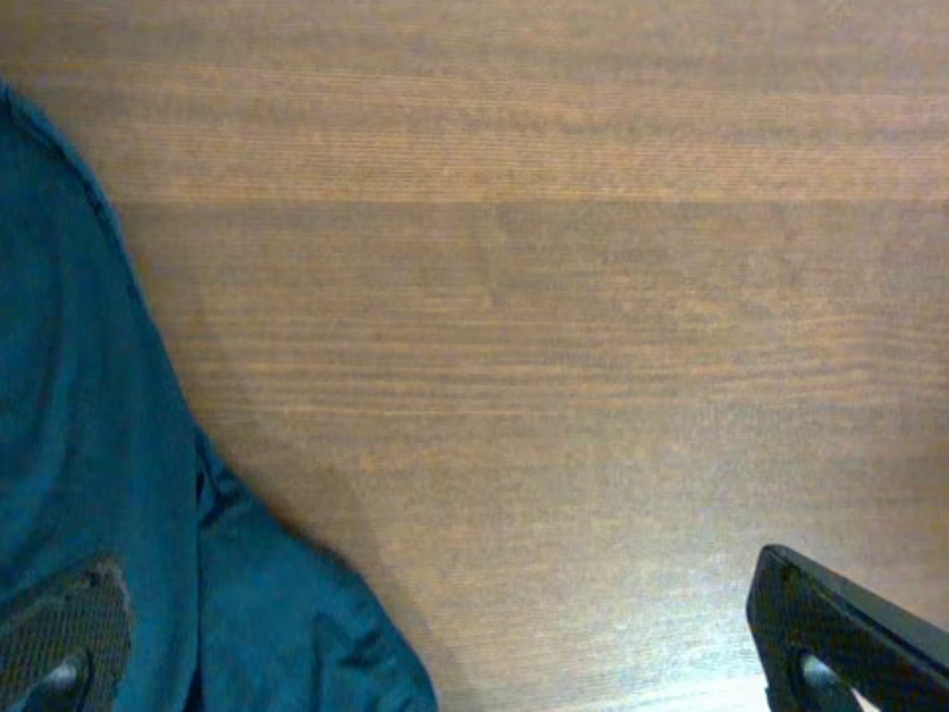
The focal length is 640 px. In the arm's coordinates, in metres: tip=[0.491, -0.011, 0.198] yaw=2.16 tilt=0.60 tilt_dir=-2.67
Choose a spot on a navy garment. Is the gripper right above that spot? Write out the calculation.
Navy garment: at (14, 457)
Where the gripper would land: (406, 489)
Offset right in the image: about -0.164 m
Offset up in the image: about 0.014 m
Image right, in the arm's axes = (cos(yaw), sin(yaw)) = (cos(2.16), sin(2.16)) = (-0.556, 0.831)
Image up, in the arm's axes = (-sin(yaw), cos(yaw)) = (-0.831, -0.556)
Move = offset right * image right + offset up * image up = -0.164 * (-0.556, 0.831) + 0.014 * (-0.831, -0.556) = (0.080, -0.144) m
Target = tip + move = (0.491, -0.011) + (0.080, -0.144) = (0.571, -0.155) m
Length of the move = sqrt(0.080^2 + (-0.144)^2) = 0.165 m
Lined up (within 0.02 m)? 0.165 >= 0.02, so no
